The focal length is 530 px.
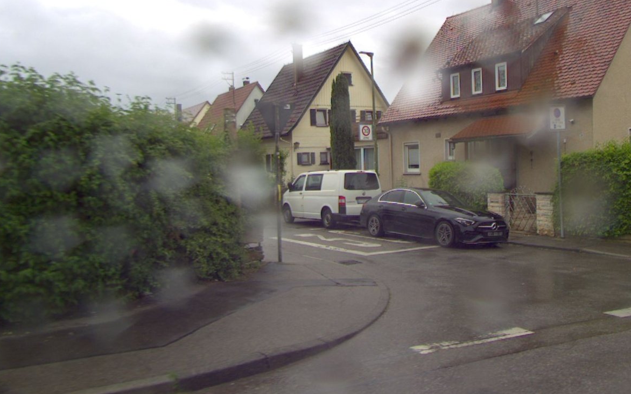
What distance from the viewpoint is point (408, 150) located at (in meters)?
23.8

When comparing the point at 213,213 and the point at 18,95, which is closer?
the point at 18,95

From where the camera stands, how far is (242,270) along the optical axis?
8699mm

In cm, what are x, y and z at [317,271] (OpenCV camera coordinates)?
(5, 122, 917)

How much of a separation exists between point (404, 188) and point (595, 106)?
716cm

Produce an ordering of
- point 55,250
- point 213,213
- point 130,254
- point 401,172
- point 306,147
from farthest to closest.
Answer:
1. point 306,147
2. point 401,172
3. point 213,213
4. point 130,254
5. point 55,250

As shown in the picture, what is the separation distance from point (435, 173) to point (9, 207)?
15.0 metres

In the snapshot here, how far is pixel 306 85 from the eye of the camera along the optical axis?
3464 centimetres

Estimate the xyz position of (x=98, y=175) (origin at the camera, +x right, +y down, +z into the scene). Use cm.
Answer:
(-210, -20, 517)

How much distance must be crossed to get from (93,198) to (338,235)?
33.8ft

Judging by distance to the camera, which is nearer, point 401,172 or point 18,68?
point 18,68

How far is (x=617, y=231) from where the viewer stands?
509 inches

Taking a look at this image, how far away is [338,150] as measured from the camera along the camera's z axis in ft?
78.4

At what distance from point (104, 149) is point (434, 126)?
59.9 feet

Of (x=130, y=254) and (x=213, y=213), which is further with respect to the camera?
(x=213, y=213)

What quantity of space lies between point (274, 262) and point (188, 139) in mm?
4003

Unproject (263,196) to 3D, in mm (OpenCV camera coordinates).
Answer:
(-973, -16, 9960)

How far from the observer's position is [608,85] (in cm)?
1669

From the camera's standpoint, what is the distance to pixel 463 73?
810 inches

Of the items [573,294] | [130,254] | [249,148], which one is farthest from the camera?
[573,294]

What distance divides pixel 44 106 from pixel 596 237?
12769mm

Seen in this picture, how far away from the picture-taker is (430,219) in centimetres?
1343

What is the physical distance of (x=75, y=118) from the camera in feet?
16.2
